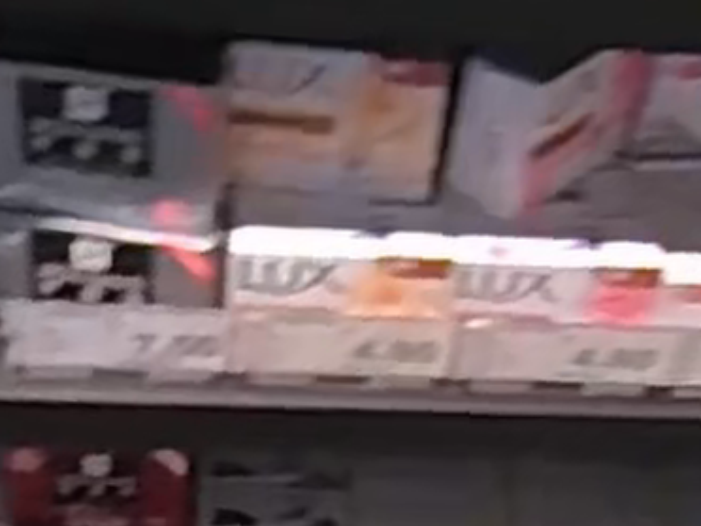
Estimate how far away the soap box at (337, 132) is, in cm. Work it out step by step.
Endpoints: (228, 108), (444, 134)
Physical span ≈ 8.7 cm
Span in the image = √((444 − 228)² + (134 − 108)²) = 218 px
Focal length ≈ 1490 px
Depth = focal length × physical span ÷ span in the image = 1490 × 8.7 ÷ 218 = 59.5 cm
